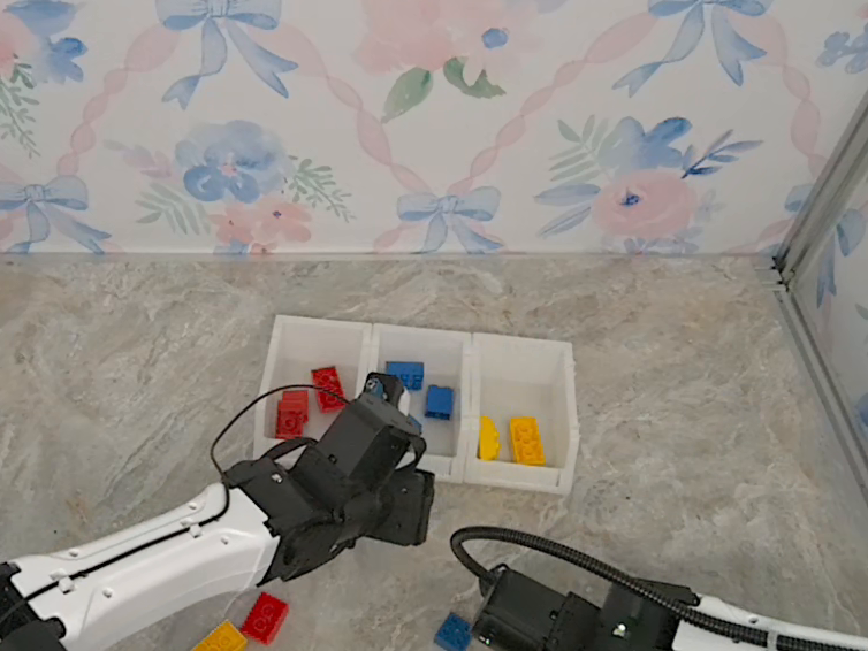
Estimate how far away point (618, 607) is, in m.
0.588
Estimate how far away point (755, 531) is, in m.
0.972
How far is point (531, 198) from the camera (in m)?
1.202
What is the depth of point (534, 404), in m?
1.098
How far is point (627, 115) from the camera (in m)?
1.092
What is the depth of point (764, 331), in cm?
115.3
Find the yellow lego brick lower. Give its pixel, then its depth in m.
(221, 646), 0.867 m
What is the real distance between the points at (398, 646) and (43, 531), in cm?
41.6
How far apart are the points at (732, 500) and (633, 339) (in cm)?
25.1
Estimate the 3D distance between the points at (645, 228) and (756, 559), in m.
0.494
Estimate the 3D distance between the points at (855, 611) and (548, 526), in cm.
32.5
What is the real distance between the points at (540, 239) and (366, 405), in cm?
68.3
